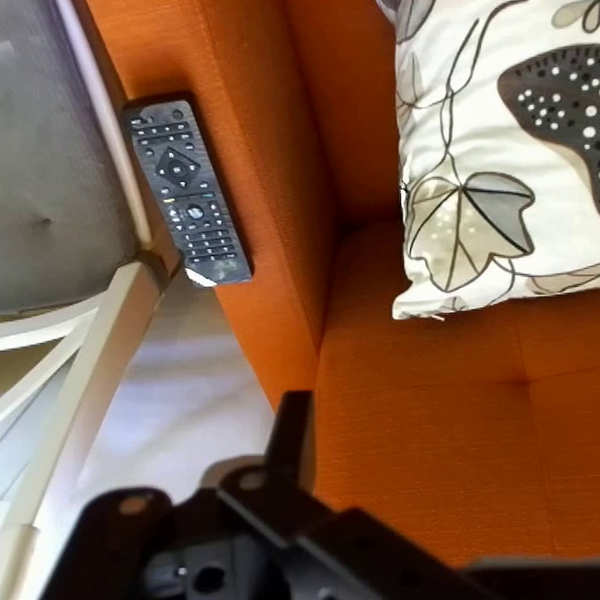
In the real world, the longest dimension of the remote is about 15.8cm.
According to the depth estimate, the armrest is 47.0cm from the camera.
